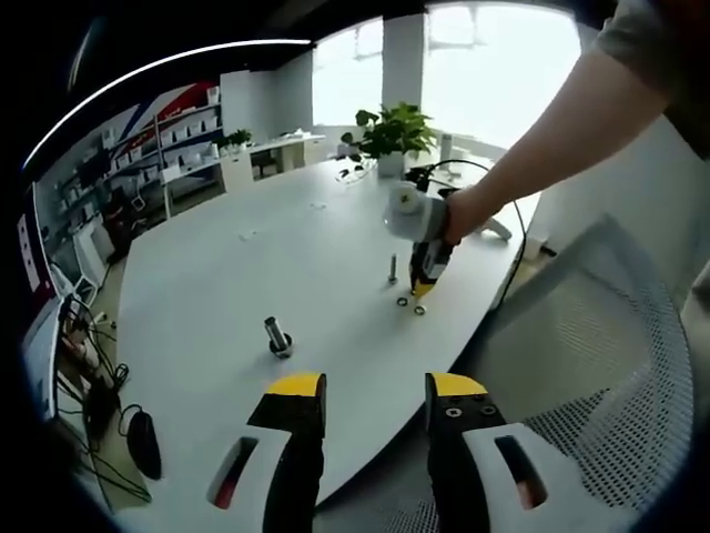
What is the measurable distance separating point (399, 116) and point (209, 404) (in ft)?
3.766

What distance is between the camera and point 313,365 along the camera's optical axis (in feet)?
0.998

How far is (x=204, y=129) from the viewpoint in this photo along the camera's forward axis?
3444 mm

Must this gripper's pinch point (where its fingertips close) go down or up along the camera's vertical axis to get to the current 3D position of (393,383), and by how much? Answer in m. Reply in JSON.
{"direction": "down", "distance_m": 0.099}

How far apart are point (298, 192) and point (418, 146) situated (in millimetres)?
576

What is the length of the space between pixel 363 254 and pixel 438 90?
9.082 ft

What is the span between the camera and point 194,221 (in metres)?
0.720

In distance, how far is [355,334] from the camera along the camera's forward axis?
349 mm

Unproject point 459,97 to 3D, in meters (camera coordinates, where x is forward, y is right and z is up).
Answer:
(2.013, 1.015, 1.978)

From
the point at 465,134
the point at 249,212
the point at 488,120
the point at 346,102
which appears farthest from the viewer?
the point at 346,102

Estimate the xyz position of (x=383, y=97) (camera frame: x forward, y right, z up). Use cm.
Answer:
(253.2, 16.3, 231.7)

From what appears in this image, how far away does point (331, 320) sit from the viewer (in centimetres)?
37.2

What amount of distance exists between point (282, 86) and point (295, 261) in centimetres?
576.5

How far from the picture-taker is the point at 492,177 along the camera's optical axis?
254 millimetres

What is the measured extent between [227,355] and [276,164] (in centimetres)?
424.2

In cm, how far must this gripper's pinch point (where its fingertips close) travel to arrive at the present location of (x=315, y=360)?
21.7

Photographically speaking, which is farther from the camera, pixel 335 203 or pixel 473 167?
pixel 473 167

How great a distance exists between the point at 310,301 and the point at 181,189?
5.336 m

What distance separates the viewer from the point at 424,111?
2391 mm

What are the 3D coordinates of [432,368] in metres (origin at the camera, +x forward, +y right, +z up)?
(0.301, 0.085, -0.136)

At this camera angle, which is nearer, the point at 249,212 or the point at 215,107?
the point at 249,212

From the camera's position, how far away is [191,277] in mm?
455

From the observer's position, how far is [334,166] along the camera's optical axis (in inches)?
48.20

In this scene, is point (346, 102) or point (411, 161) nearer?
point (411, 161)

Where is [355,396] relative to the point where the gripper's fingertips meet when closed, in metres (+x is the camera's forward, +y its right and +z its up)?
(0.145, -0.017, -0.111)

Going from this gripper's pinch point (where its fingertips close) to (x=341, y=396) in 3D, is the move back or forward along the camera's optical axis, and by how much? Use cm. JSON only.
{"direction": "forward", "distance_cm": 14.5}

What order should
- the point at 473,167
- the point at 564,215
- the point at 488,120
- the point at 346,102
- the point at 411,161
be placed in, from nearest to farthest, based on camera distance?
1. the point at 411,161
2. the point at 473,167
3. the point at 564,215
4. the point at 488,120
5. the point at 346,102
